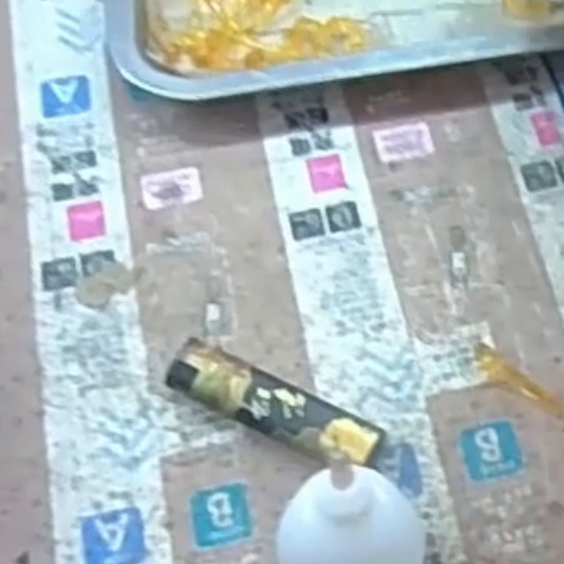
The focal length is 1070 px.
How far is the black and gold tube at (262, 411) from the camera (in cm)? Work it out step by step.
Edge pixels: (173, 360), (377, 459)
Physical span ≈ 8.0 cm
Span in pixels = √((377 − 173)² + (459 − 360)²) = 227 px
Depth = focal length × physical span ÷ span in pixels = 1070 × 8.0 ÷ 227 = 37.7 cm
